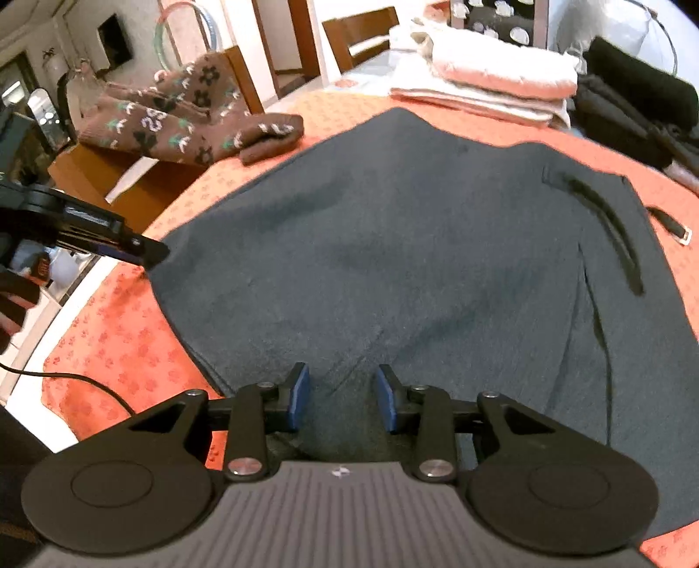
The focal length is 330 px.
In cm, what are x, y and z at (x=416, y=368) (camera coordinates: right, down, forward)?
(4.0, 4.2, 17.6)

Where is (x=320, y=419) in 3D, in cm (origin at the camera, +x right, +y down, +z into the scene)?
(-1.2, 6.0, 14.7)

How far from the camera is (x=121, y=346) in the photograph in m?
0.225

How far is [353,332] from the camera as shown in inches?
7.69

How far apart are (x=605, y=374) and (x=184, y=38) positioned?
3.305m

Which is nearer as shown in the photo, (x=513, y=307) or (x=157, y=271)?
(x=513, y=307)

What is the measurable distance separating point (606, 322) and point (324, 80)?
1.418m

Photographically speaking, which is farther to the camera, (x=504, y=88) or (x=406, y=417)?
(x=504, y=88)

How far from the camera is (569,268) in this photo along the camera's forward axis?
0.201m

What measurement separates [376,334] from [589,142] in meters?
0.435

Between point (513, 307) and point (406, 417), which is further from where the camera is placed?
point (513, 307)

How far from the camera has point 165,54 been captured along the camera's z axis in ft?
6.888

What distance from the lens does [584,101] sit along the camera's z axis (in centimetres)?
31.1

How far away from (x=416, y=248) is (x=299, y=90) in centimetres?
326.7

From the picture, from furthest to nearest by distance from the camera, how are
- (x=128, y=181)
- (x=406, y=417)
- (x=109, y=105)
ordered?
(x=128, y=181)
(x=109, y=105)
(x=406, y=417)

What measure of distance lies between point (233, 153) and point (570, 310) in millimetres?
405

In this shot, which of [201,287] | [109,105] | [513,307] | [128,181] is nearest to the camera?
[513,307]

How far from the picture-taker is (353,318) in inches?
7.98

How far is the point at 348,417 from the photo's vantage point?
14.5 cm

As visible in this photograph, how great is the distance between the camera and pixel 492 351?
0.576ft

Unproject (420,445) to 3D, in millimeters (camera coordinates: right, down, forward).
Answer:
(16, 33, 64)

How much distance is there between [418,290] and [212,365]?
0.142 meters

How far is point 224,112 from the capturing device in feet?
1.439
